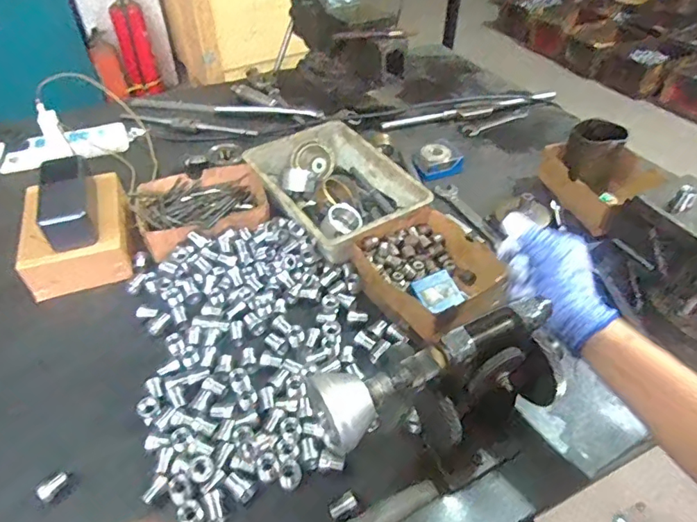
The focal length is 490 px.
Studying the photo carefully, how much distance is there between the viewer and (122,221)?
654mm

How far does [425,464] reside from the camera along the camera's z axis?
0.462 meters

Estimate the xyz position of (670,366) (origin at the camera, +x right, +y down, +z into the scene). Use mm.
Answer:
(263, 86, 399)

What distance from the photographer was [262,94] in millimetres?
962

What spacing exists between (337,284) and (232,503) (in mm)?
273

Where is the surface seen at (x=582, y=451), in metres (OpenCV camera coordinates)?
(0.229, 0.187, 0.480)

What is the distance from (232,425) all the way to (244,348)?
9.4 cm

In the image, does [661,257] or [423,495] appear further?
[661,257]

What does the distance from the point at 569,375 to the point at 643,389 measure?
5.11 inches

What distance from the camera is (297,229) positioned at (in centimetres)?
67.5

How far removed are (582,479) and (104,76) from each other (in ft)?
7.620

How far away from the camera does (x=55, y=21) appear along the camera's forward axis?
6.465 ft

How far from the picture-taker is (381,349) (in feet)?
1.733

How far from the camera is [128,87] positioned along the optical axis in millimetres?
2159

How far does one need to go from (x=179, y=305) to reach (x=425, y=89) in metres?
0.740

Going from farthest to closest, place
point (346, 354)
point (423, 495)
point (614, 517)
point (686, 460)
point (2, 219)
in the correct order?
point (614, 517)
point (2, 219)
point (346, 354)
point (423, 495)
point (686, 460)

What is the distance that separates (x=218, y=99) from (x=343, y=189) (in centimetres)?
44.7

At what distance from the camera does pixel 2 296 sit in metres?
0.600

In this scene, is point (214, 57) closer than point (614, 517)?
No

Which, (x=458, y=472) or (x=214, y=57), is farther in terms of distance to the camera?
(x=214, y=57)

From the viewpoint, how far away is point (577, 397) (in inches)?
20.23

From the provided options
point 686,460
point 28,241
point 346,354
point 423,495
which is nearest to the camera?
point 686,460

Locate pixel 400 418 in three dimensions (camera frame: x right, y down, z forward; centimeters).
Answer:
(5.2, 15.6, 48.5)
